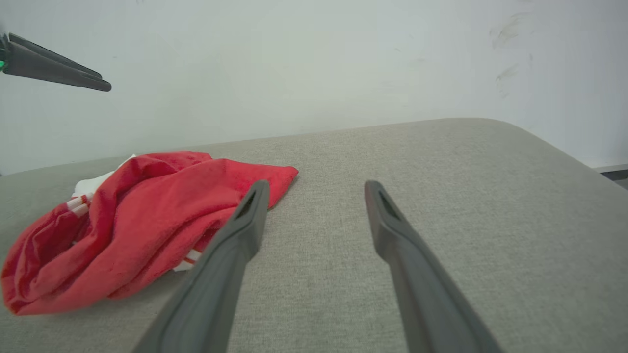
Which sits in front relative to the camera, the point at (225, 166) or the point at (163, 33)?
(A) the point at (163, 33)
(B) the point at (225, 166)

(B) the point at (225, 166)

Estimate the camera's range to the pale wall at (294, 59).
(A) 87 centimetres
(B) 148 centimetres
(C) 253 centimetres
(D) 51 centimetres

(D) 51 centimetres

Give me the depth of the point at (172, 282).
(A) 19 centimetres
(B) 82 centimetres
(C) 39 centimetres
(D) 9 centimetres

(A) 19 centimetres

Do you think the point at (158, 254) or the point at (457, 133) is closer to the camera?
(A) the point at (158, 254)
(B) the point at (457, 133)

(A) the point at (158, 254)

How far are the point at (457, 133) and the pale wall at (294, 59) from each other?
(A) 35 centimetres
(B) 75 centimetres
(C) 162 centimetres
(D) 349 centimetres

(A) 35 centimetres

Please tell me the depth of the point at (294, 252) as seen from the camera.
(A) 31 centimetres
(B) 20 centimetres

(B) 20 centimetres

